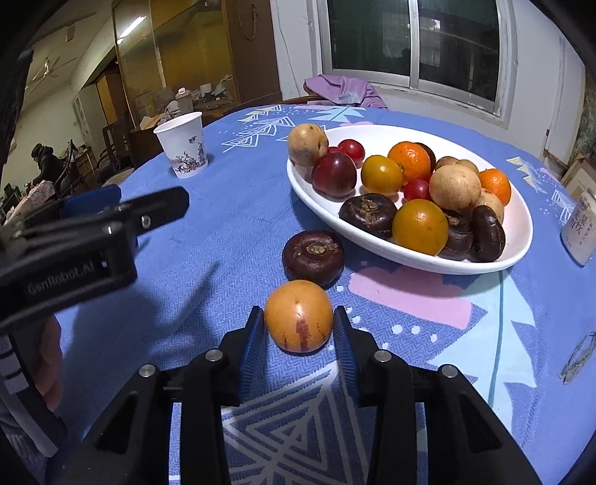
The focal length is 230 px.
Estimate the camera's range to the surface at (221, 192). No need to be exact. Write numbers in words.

two hundred forty-four millimetres

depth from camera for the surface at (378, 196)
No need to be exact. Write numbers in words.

one hundred sixty millimetres

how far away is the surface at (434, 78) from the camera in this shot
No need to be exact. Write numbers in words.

eight hundred thirty-one millimetres

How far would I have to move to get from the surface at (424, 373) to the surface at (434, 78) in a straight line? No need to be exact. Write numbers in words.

one thousand four hundred sixty-eight millimetres

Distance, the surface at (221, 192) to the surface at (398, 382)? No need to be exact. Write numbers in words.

two hundred forty-six millimetres

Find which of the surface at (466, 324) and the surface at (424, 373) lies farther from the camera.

the surface at (466, 324)

